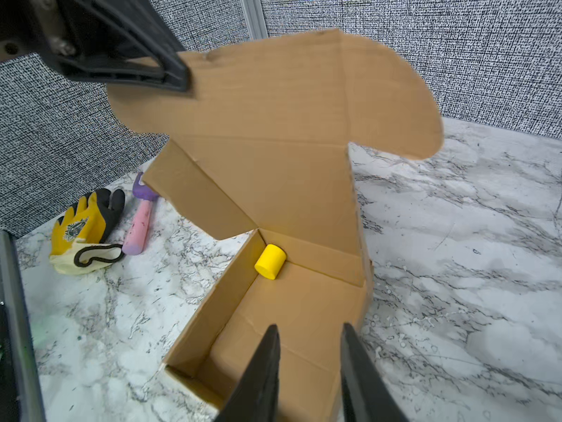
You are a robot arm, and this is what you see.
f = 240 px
Compared with the box at (252, 167), the small yellow cylinder is, in distance from the camera, farther.
Vertical direction in the photo, the box at (252, 167) to the small yellow cylinder: down.
With respect to the small yellow cylinder, the fingertips show up on the right side of the frame.
Direction to move the gripper sideways, toward the box at (252, 167): left.
